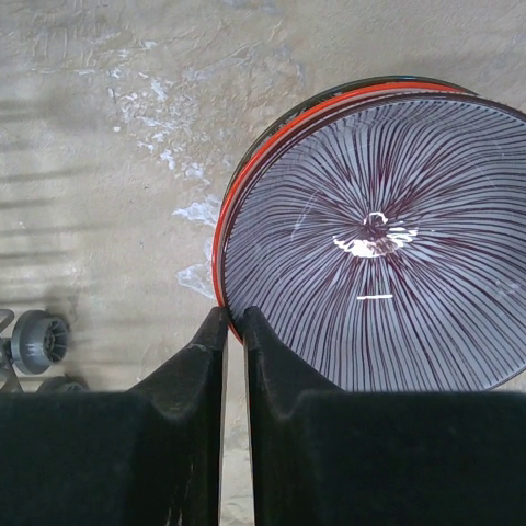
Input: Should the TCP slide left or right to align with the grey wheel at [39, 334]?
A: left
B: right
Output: A: left
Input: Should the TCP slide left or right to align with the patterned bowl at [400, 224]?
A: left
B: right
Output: B: right
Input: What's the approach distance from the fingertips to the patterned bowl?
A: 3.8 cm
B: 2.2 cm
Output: A: 3.8 cm
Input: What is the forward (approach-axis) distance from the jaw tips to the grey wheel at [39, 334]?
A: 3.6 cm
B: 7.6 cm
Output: A: 3.6 cm
